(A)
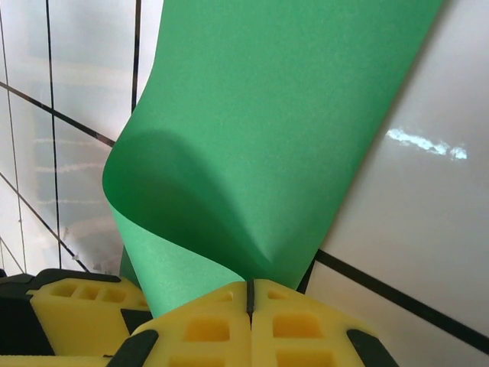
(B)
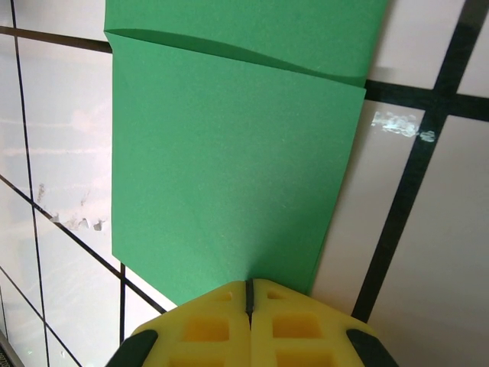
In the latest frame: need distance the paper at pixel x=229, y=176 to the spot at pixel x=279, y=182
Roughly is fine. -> approx. 16 mm
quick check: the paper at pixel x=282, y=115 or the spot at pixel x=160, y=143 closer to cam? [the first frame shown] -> the paper at pixel x=282, y=115
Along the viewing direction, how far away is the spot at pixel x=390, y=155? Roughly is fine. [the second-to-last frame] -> approx. 72 mm
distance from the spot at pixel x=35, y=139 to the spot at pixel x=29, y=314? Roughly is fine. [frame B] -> approx. 168 mm
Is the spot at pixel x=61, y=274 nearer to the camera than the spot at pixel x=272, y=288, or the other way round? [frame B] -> the spot at pixel x=272, y=288
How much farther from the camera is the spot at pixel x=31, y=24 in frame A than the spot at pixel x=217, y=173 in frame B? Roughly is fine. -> 111 mm
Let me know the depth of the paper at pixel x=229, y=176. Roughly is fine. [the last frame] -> approx. 88 mm
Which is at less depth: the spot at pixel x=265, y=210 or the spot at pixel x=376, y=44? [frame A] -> the spot at pixel x=376, y=44
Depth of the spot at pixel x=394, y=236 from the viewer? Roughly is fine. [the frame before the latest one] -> approx. 74 mm
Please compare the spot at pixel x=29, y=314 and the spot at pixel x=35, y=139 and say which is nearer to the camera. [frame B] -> the spot at pixel x=35, y=139
